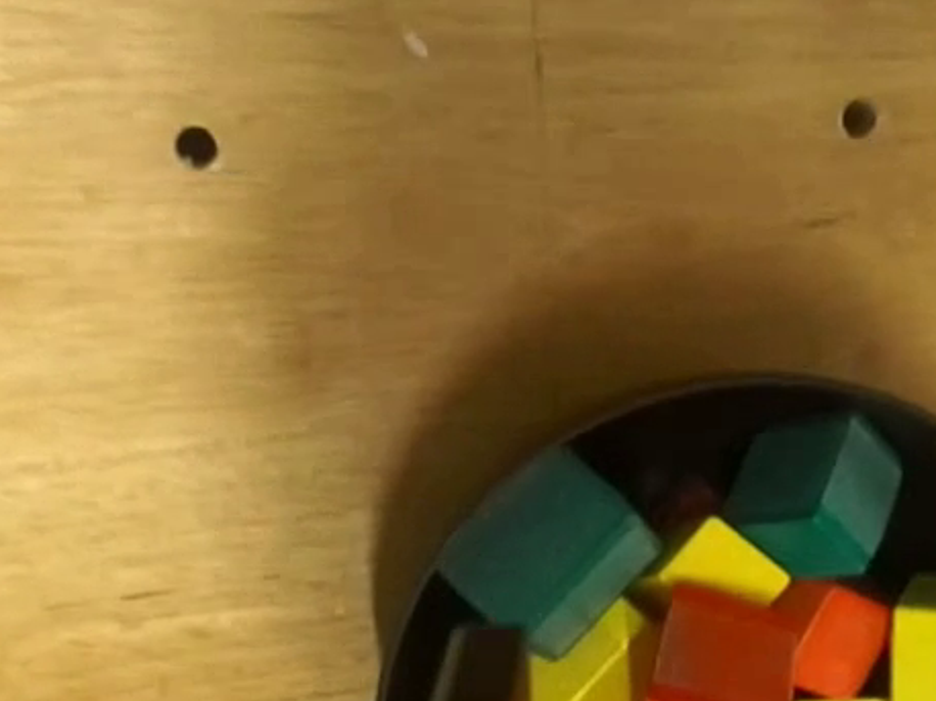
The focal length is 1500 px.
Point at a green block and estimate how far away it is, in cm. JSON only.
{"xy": [812, 493], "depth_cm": 35.7}
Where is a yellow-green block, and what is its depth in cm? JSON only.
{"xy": [585, 687], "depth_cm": 36.8}
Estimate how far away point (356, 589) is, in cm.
38.8
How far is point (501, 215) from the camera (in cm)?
36.2
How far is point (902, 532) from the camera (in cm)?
39.5
